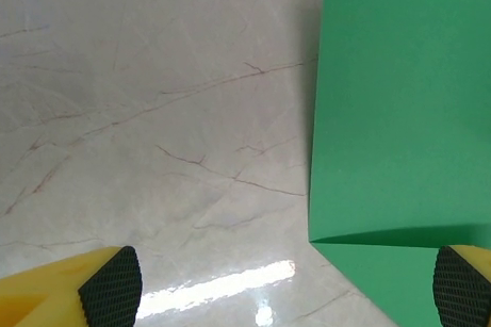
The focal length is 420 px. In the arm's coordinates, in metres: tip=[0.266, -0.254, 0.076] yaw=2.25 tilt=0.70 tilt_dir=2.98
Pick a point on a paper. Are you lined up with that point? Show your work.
Paper: pixel (424, 71)
Where the gripper would land if lowered vertically: (193, 213)
Error right in the picture ~ 0.089 m
Error up in the picture ~ 0.049 m
Picture right, in the arm's axes = (cos(yaw), sin(yaw)) = (cos(2.25), sin(2.25)) = (-0.628, 0.778)
Picture up, in the arm's axes = (-sin(yaw), cos(yaw)) = (-0.778, -0.628)
Move = error right * picture right + error up * picture up = 0.089 * (-0.628, 0.778) + 0.049 * (-0.778, -0.628) = (-0.094, 0.038) m
Goal = tip + move = (0.266, -0.254) + (-0.094, 0.038) = (0.172, -0.216) m
Length of the move = sqrt((-0.094)**2 + 0.038**2) = 0.101 m
Lined up (within 0.02 m)? 0.101 >= 0.02, so no
